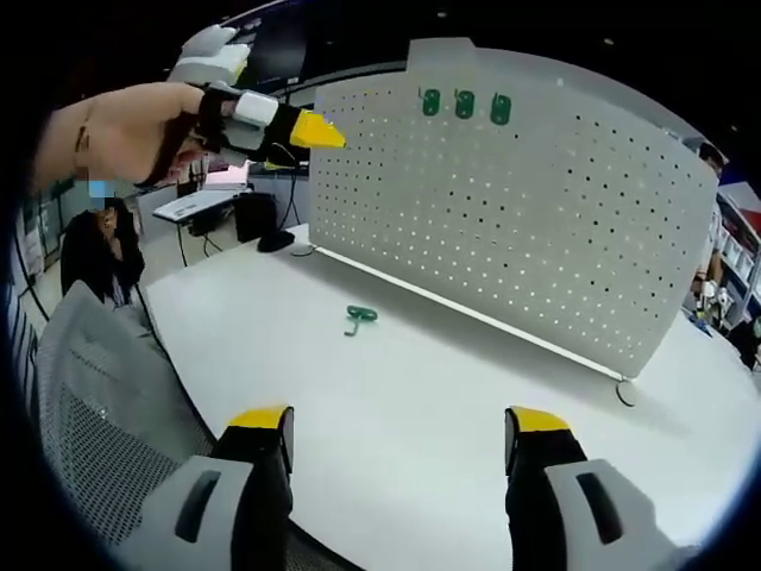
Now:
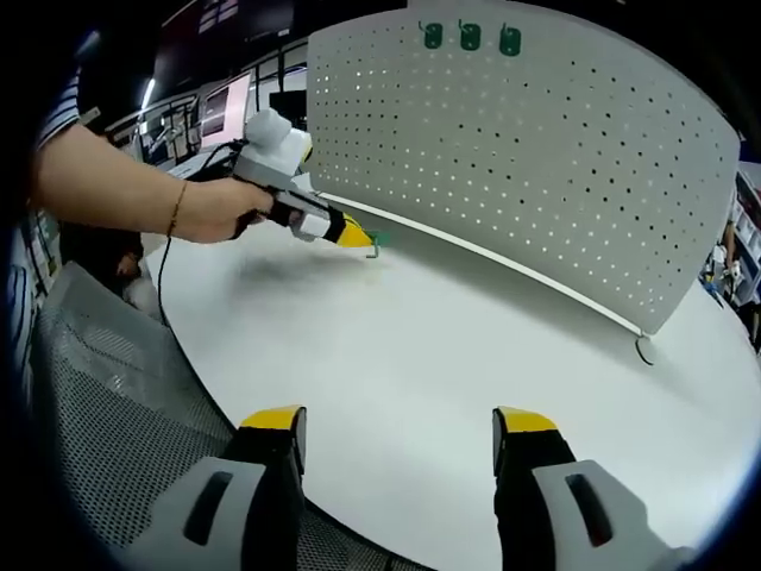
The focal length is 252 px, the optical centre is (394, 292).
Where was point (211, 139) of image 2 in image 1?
[215, 177]
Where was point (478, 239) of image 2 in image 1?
[463, 299]
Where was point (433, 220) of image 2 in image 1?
[421, 281]
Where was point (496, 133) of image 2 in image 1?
[484, 201]
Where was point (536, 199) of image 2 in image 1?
[519, 262]
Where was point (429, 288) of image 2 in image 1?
[416, 346]
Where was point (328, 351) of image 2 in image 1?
[322, 400]
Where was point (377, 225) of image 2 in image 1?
[369, 283]
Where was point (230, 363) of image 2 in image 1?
[228, 402]
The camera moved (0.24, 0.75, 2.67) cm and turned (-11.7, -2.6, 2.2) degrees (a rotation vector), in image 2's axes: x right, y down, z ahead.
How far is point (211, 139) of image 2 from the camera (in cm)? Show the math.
In image 1: (215, 177)
Lens distortion: too large to triangulate
Depth ≈ 56.3 cm
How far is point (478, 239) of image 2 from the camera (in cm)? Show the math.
In image 1: (463, 299)
Lens distortion: small
Corrected for the turn = (463, 299) rotated by (11.7, 2.6, -2.2) degrees = (476, 244)
Disparity in y = 244 − 239 = 5 px, too small to triangulate
Depth ≈ 35.4 cm
